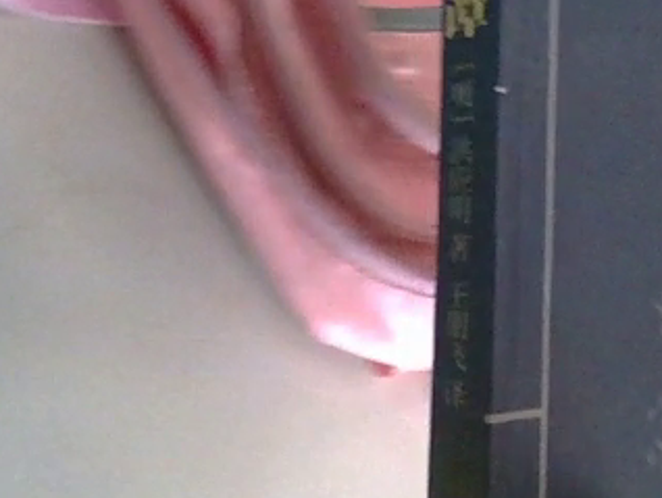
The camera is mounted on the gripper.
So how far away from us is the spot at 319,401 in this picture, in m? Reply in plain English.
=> The spot at 319,401 has a depth from the camera of 0.321 metres.
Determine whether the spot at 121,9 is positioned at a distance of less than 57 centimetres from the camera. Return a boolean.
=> true
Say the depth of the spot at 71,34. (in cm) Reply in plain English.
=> In this image, the depth of the spot at 71,34 is roughly 25.7 centimetres.
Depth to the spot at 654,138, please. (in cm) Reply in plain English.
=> The spot at 654,138 has a depth from the camera of 10.0 centimetres.
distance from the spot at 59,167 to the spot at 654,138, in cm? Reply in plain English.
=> The distance separating the spot at 59,167 and the spot at 654,138 is roughly 19.0 centimetres.
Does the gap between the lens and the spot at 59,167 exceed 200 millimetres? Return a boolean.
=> true
